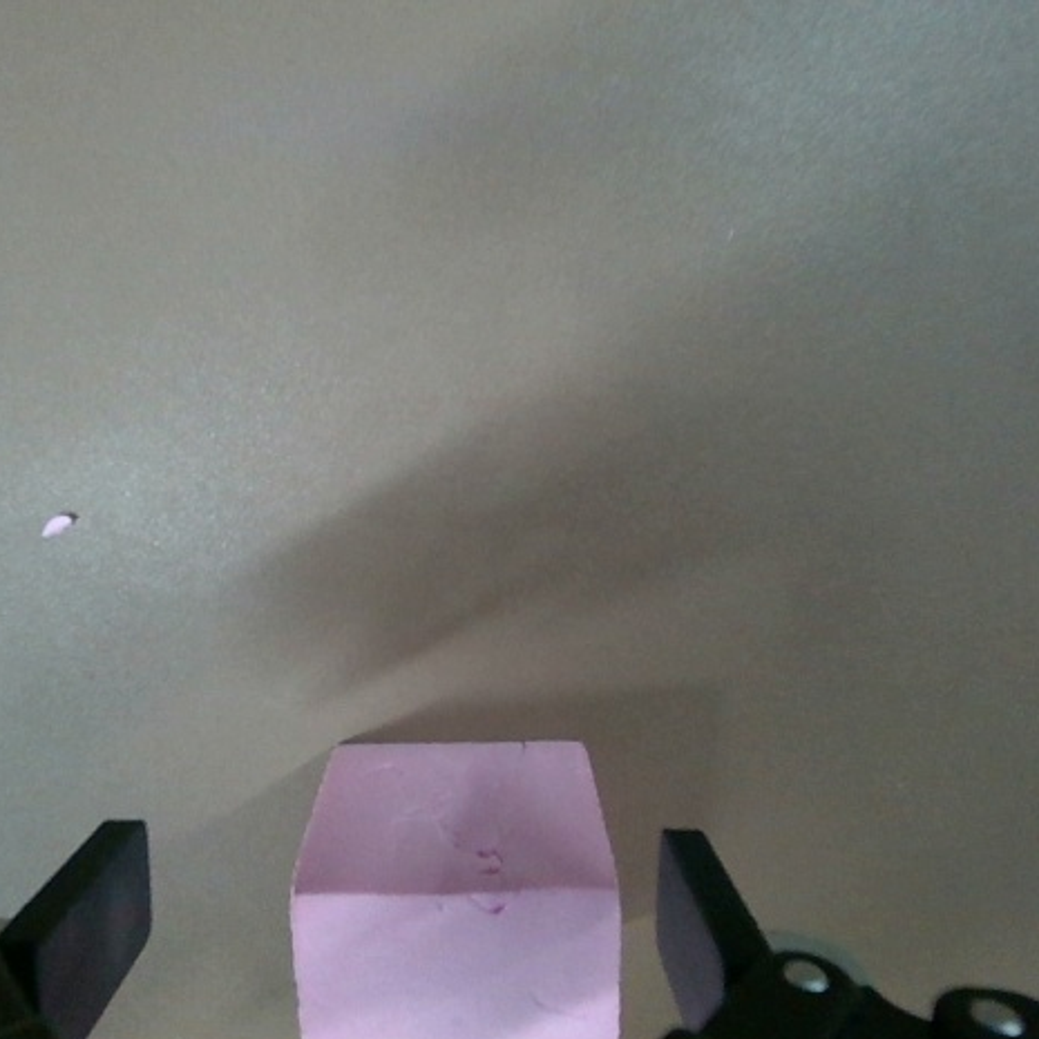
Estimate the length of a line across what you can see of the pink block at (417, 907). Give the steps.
Physical size ≈ 6.3 cm
Edge pixels: (291, 907), (617, 907)
Size in the image = 617 − 291 = 326 px
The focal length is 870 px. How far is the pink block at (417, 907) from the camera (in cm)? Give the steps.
Depth = focal length × physical size / size in the image = 870 × 6.3 / 326 = 16.8 cm
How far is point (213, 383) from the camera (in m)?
0.199
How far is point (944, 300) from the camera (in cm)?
19.3
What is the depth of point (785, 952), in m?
0.110
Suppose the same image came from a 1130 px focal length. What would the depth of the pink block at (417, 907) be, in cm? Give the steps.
Depth = focal length × physical size / size in the image = 1130 × 6.3 / 326 = 21.8 cm
